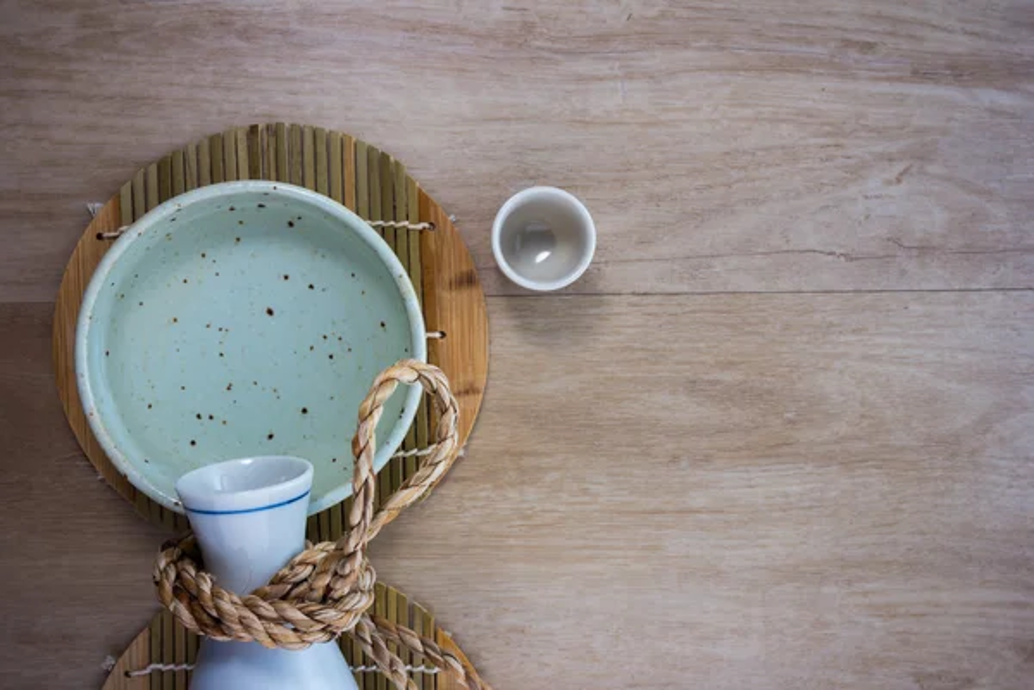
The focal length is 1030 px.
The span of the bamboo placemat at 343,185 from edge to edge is 19 cm.
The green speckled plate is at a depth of 48 cm.
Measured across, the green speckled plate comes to 16 cm.
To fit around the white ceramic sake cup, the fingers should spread 5 cm.
